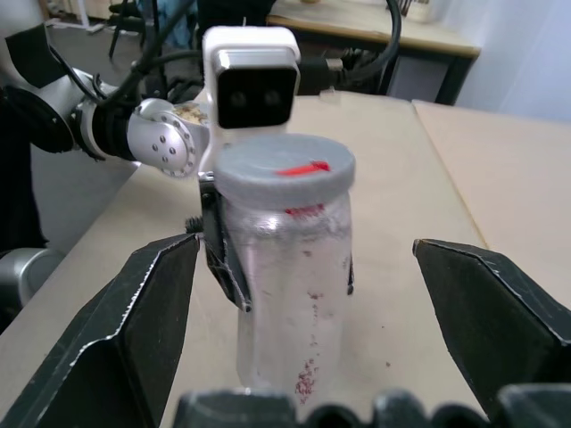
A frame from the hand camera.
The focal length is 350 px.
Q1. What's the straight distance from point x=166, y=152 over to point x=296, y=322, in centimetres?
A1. ~19.4 cm

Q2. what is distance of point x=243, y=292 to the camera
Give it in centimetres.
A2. ~13.6 cm

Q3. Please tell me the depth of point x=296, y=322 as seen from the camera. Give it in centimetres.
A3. ~13.2 cm

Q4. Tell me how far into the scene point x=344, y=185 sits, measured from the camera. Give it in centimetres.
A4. ~12.0 cm

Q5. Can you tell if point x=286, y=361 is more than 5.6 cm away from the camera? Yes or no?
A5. yes

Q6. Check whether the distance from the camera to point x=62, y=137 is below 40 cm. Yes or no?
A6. yes

